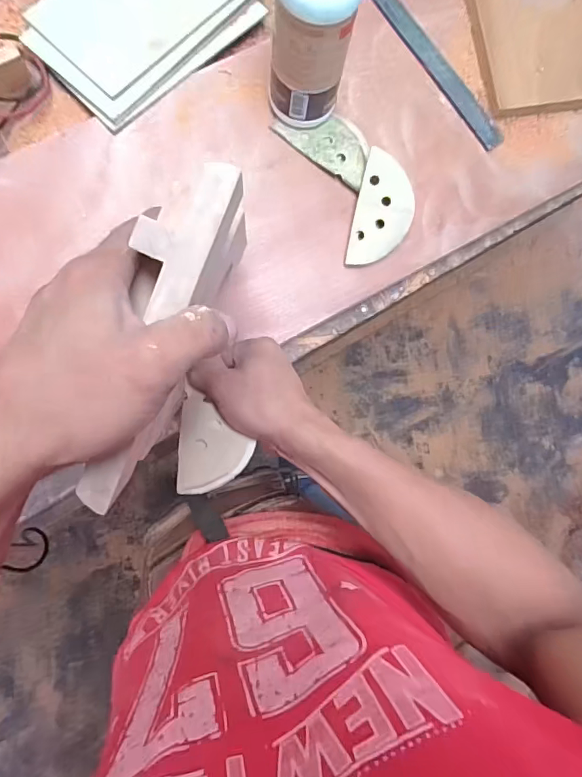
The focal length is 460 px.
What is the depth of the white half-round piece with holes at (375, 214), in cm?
48.5
